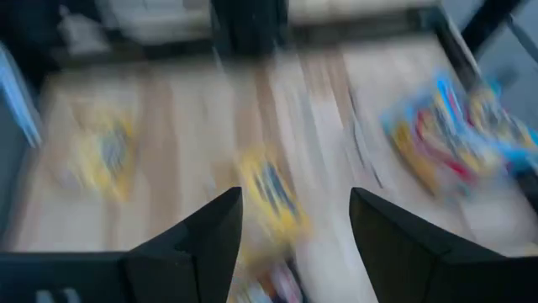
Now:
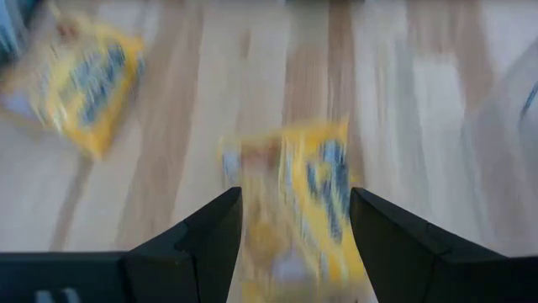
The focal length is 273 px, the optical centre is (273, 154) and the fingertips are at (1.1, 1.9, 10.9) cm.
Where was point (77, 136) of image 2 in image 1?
[108, 191]
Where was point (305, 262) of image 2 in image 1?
[263, 231]
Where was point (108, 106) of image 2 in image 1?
[123, 167]
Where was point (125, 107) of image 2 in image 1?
[133, 165]
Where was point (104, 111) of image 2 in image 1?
[121, 171]
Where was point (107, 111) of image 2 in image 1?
[123, 170]
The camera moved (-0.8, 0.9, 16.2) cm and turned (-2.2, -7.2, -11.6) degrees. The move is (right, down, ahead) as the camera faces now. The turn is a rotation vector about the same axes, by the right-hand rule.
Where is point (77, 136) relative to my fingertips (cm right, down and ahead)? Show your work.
In image 1: (108, 191)
Lens distortion: small
Without the rotation = (108, 191) rotated by (2.2, 7.2, 11.6) degrees = (149, 150)
Parallax in x = 149 - 77 = 72 px
Pixels from centre = 149 - 273 = -124 px
Depth = (focal length * move right - pixels from centre * move ahead) / parallax = (273 * (-0.8) - (-124) * 16.2) / 72 = (-218.4 - (-2008.8)) / 72 = 1790.4 / 72 = 24.9 cm
Right of the camera ~ -18.1 cm
Down from the camera ~ -1.6 cm
From the fingertips = (right, down, depth) - fingertips = (-18.1, -1.6, 24.9) - (1.1, 1.9, 10.9) = (-19.2, -3.5, 14.0) cm
Is that point where the fingertips would close? no
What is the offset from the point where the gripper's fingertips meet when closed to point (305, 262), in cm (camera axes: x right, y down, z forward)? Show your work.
In image 1: (263, 231)
Lens distortion: small
Without the rotation = (263, 231) rotated by (2.2, 7.2, 11.6) degrees = (283, 220)
Parallax in y = 220 - 262 = -42 px
Pixels from centre = 220 - 154 = 66 px
Depth = (focal length * move down - pixels from centre * move ahead) / parallax = (273 * 0.9 - 66 * 16.2) / (-42) = (245.7 - 1069.2) / (-42) = -823.5 / (-42) = 19.6 cm
Right of the camera = (x - centre x) * depth / focal length = (305 - 273) * 19.6 / 273 = 2.3 cm
Down from the camera = (y - centre y) * depth / focal length = (262 - 154) * 19.6 / 273 = 7.8 cm
From the fingertips = (right, down, depth) - fingertips = (2.3, 7.8, 19.6) - (1.1, 1.9, 10.9) = (1.2, 5.9, 8.7) cm
Is that point where the fingertips would close? no
